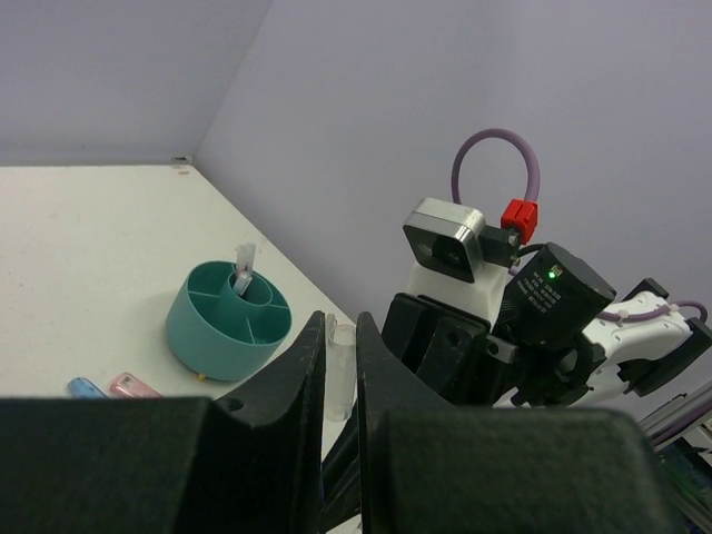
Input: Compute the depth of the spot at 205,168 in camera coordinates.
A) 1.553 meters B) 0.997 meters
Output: B) 0.997 meters
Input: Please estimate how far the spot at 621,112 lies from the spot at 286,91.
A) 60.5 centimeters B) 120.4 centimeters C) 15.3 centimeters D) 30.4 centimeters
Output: A) 60.5 centimeters
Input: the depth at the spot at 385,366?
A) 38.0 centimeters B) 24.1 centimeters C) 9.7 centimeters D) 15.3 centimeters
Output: C) 9.7 centimeters
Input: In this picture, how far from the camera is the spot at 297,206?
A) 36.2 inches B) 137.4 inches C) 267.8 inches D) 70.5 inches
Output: A) 36.2 inches
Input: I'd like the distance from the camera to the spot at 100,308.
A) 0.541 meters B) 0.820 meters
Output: A) 0.541 meters
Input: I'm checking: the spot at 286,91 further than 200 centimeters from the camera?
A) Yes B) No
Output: B) No
